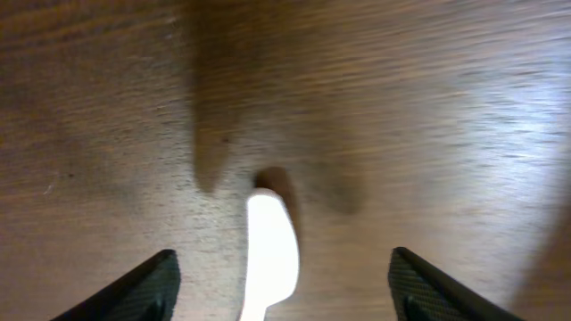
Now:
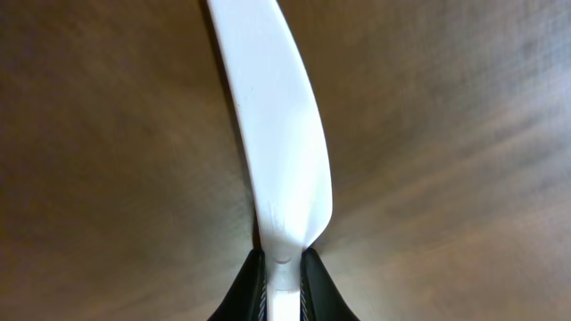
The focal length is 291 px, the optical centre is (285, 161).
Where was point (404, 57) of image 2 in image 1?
[337, 280]
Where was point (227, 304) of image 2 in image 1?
on the gripper
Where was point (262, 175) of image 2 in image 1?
[250, 298]
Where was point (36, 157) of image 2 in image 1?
[116, 260]
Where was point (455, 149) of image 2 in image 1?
[348, 308]
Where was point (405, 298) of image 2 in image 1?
out of view
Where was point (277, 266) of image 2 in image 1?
out of view
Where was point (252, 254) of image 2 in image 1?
on the gripper
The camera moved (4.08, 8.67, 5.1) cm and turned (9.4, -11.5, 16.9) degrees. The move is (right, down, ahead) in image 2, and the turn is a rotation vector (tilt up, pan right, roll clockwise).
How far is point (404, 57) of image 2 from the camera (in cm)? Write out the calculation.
Match in image 1: (337, 280)
Lens distortion: small
Corrected for the turn = (337, 280) rotated by (-9.4, 11.5, -16.9) degrees = (454, 318)
Parallax in y = 318 - 57 = 261 px
Pixels from centre = 318 - 161 = 157 px
Depth = (focal length × move down - pixels from centre × move ahead) / parallax = (291 × 8.67 - 157 × 5.1) / 261 = (2522.97 - 800.7) / 261 = 1722.27 / 261 = 6.6 cm
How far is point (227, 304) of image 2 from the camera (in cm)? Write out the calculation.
Match in image 1: it moves with the camera, so can't triangulate
Estimated depth ≈ 6.0 cm
